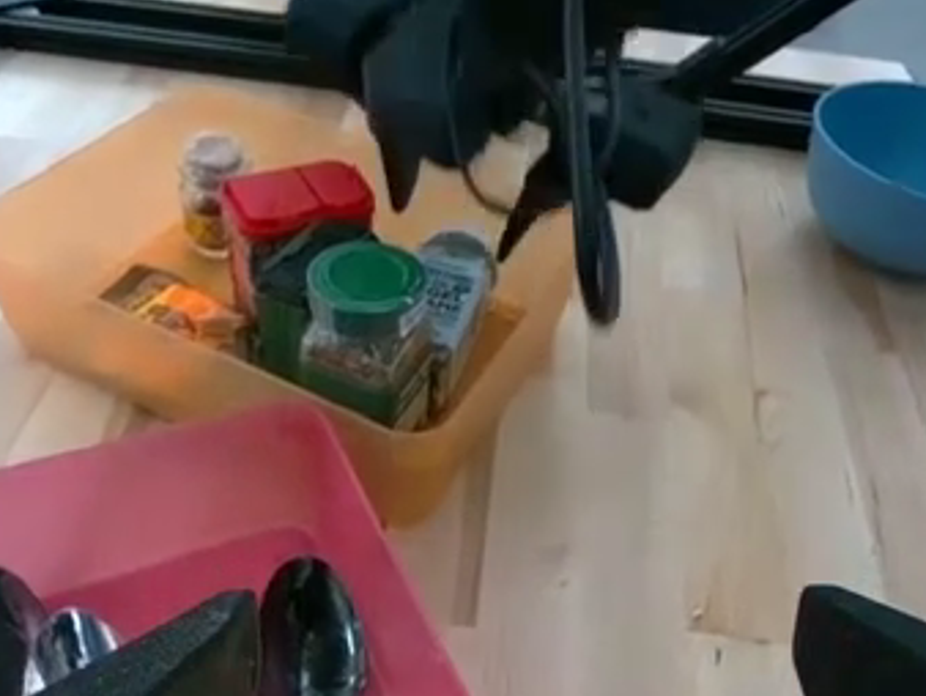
Q: How long do you think the jar at (365, 341) is?
A: About 7cm
Q: how wide would u say the jar at (365, 341) is
A: About 5cm
Q: Length of the straight line joining the red-lidded container at (297, 209) and the orange bin at (86, 223)?
A: About 13cm
Q: Estimate depth: the red-lidded container at (297, 209).
A: About 40cm
